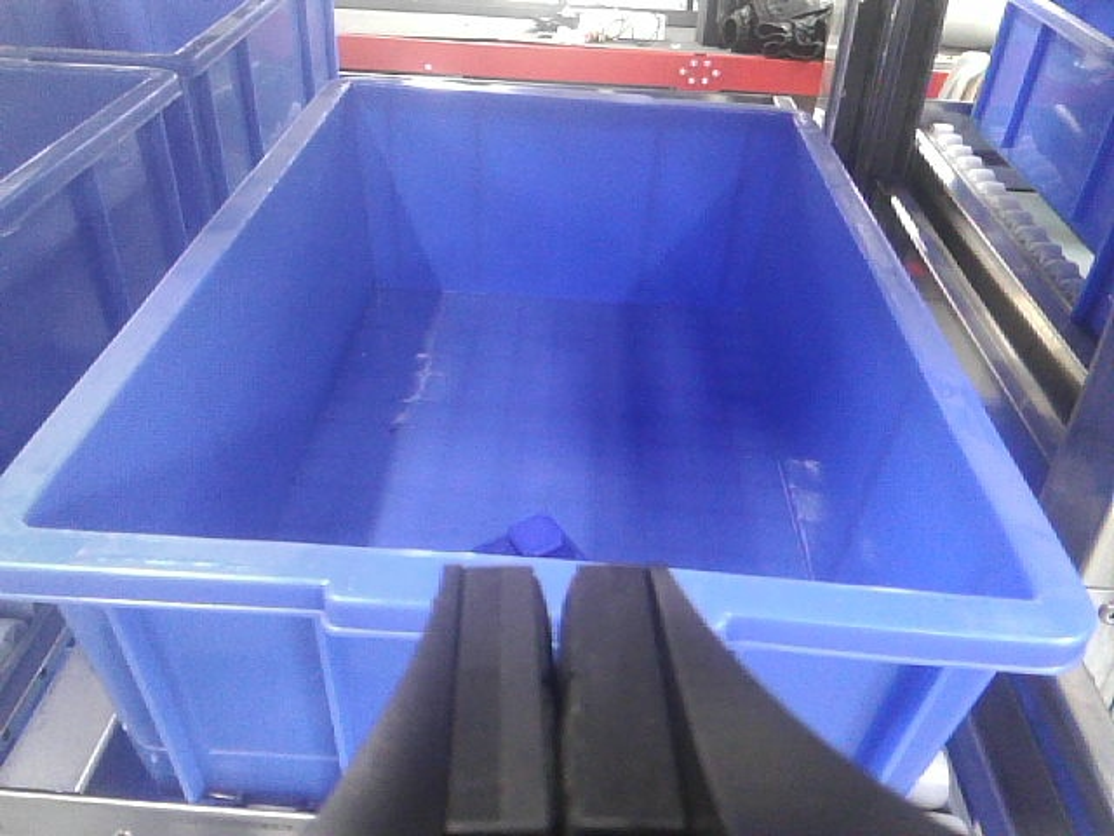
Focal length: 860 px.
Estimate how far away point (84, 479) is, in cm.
30.8
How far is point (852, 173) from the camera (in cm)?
99.0
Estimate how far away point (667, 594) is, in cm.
10.0
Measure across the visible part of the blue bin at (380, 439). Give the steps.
Actual span ≈ 35.6 cm
Edges: (27, 448), (991, 426)
Apparent span = √((991 - 27)² + (448 - 426)²) = 964 px
